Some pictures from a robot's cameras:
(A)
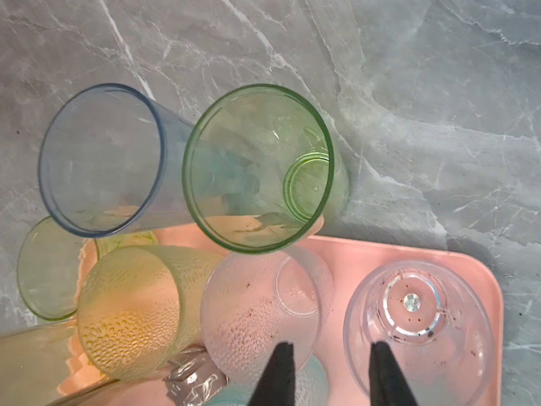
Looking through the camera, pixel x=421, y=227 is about 11.0 inches away.
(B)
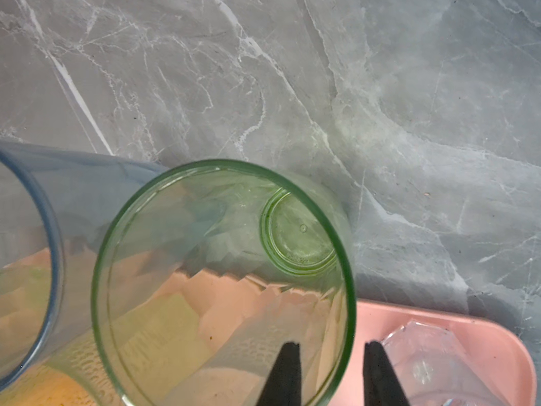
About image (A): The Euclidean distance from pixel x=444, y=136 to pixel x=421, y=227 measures 3.0 inches.
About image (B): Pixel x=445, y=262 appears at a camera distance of 8.7 inches.
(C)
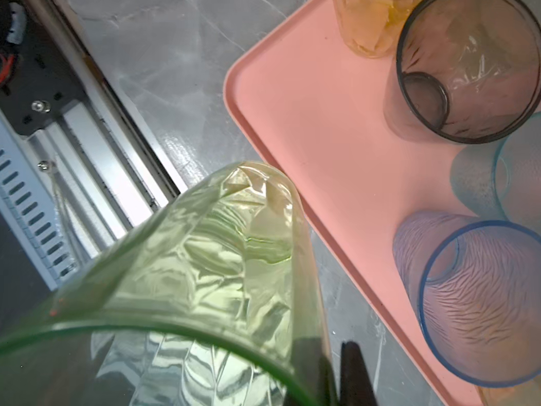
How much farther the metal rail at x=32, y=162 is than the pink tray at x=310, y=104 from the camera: 2.3 inches.
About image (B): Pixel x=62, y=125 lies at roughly 11.5 inches from the camera.
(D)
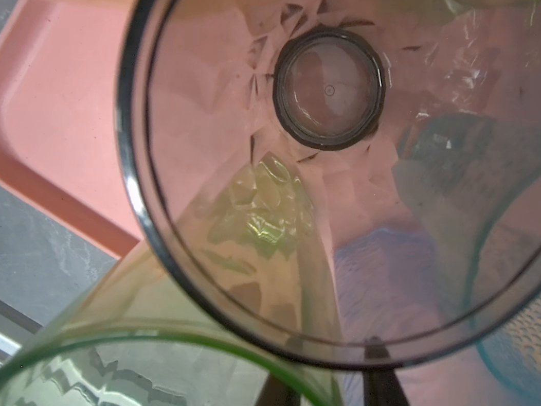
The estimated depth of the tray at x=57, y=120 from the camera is 8.1 inches.
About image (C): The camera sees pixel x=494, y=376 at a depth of 6.9 inches.
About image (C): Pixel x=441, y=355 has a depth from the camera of 7.1 inches.
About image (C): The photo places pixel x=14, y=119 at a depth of 14.6 inches.
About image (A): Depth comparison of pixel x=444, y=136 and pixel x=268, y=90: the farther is pixel x=444, y=136.
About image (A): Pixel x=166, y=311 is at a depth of 9.5 inches.
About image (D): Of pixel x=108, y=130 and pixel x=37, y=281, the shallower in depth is pixel x=108, y=130.
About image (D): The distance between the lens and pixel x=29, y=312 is 9.9 inches.
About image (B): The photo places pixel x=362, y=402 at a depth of 9.5 inches.
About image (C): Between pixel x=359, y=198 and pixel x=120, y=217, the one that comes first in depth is pixel x=359, y=198.
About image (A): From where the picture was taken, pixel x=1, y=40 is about 18.2 inches away.
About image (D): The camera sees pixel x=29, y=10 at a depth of 7.3 inches.
